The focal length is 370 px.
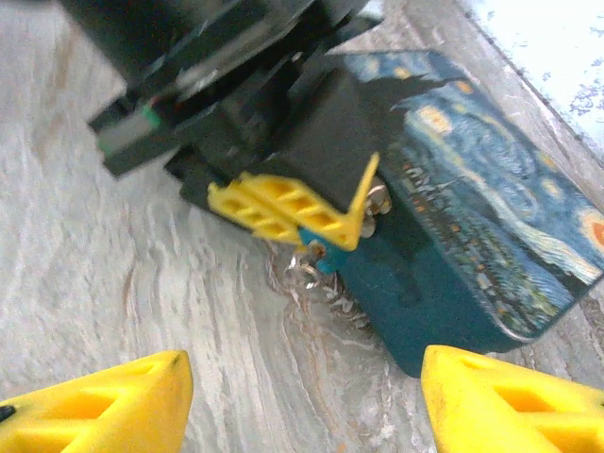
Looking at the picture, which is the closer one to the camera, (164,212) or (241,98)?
(241,98)

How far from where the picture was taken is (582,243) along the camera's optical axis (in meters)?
0.186

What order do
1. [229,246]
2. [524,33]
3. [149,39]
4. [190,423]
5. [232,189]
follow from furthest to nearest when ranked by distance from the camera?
[524,33] → [229,246] → [190,423] → [232,189] → [149,39]

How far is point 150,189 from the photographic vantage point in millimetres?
208

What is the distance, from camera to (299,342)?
19.7 cm

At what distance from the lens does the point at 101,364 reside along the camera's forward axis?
0.159 m

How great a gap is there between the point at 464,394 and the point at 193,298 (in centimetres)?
14.6

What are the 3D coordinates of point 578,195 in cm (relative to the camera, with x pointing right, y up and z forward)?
(15.8, 1.8, 20.9)

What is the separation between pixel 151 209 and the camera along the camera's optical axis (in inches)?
7.96

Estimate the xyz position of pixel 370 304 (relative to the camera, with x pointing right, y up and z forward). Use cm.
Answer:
(3.6, -4.2, 19.9)

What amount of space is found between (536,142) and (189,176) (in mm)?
418

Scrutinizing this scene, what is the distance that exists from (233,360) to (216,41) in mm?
145

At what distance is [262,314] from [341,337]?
0.047 meters

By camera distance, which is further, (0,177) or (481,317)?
(0,177)

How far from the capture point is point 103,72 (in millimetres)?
235

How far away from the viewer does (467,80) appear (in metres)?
0.245

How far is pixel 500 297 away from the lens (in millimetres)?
147
